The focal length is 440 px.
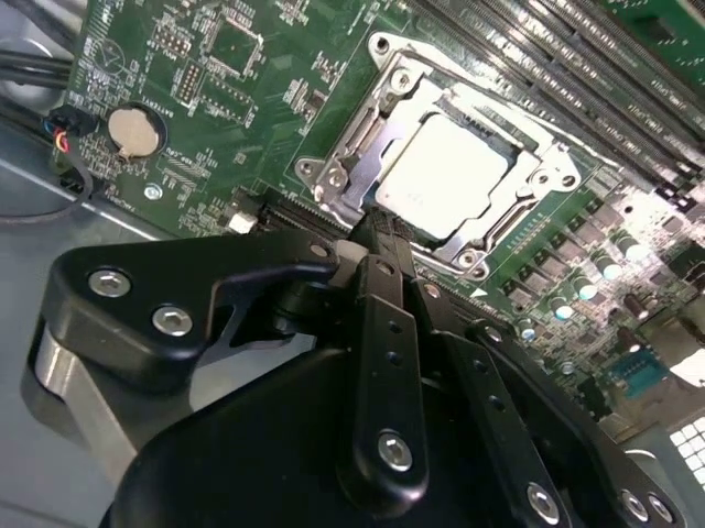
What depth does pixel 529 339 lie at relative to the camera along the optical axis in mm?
222

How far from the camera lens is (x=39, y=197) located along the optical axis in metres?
0.179

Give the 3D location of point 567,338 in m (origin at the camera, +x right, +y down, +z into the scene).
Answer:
(0.114, 0.040, 0.227)

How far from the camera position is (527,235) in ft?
0.640

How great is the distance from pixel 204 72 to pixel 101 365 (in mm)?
132

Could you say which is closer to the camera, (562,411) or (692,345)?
(562,411)

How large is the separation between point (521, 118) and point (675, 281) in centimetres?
11.6

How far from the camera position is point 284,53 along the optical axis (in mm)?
160

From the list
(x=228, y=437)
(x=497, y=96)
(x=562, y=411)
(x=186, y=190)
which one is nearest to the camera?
(x=228, y=437)

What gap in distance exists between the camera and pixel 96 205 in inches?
7.54

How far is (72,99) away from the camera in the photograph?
0.566 ft

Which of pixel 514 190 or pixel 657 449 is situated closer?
pixel 514 190

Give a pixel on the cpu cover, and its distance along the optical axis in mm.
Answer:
(388, 120), 164 mm

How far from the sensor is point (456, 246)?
0.633 ft

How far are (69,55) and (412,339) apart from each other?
185 millimetres

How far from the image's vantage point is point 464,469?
0.240 feet

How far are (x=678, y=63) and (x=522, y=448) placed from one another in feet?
0.476

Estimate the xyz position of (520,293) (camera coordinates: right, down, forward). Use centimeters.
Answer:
(7.9, 1.5, 20.4)
